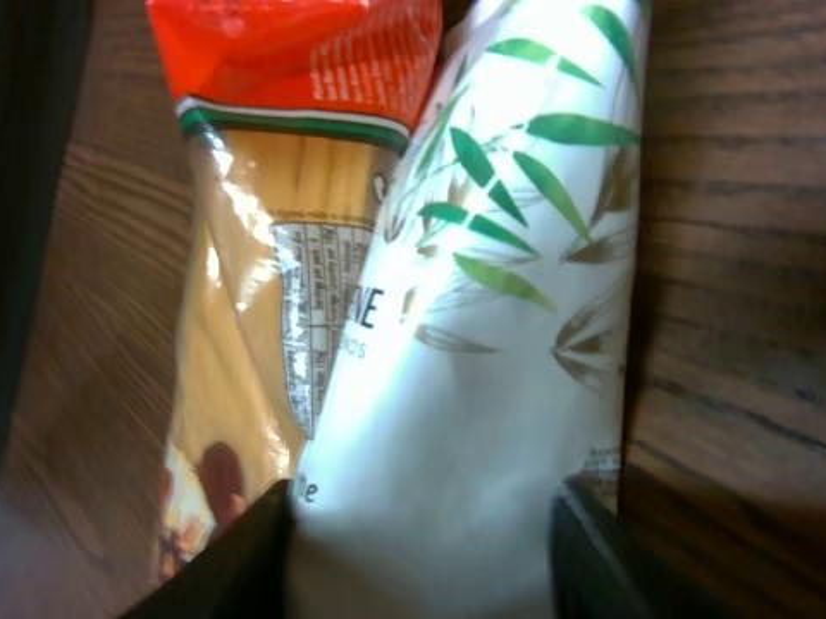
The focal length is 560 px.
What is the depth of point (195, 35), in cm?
11.0
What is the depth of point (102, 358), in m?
0.259
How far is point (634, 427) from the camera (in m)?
0.104
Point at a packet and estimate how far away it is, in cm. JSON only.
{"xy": [474, 404], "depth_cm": 8.8}
